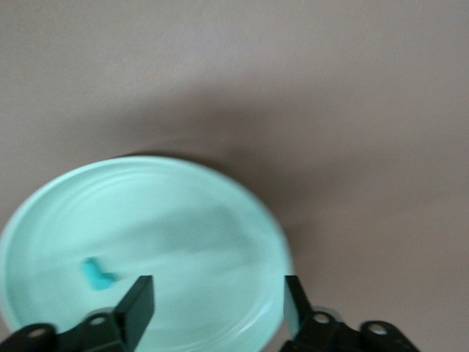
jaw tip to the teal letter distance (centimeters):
11
